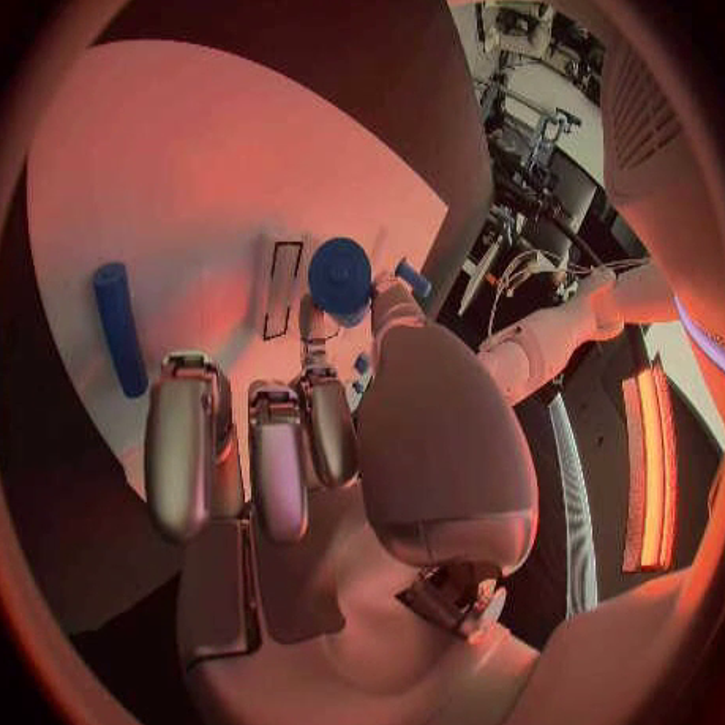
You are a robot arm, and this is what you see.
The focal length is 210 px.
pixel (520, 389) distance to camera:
12.0 in
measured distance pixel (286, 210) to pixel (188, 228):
2.1 in
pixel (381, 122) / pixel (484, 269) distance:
61.8 in
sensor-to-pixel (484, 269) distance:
53.0 in
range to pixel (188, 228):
2.6 in
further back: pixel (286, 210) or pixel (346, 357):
pixel (346, 357)
